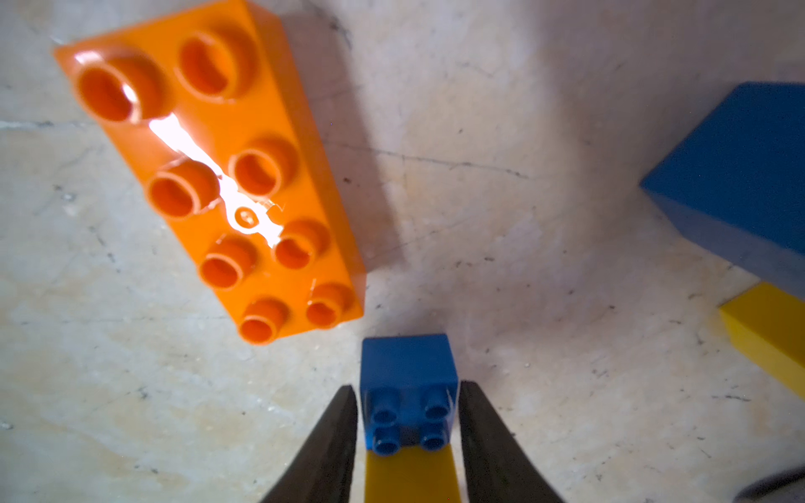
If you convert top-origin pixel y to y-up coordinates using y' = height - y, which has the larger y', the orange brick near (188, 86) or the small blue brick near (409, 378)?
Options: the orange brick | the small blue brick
the orange brick
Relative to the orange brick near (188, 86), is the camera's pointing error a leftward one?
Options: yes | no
no
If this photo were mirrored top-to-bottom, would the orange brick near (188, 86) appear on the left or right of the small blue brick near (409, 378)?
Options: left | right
left
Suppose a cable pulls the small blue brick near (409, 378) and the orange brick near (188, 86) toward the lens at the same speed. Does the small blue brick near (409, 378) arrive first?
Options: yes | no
no
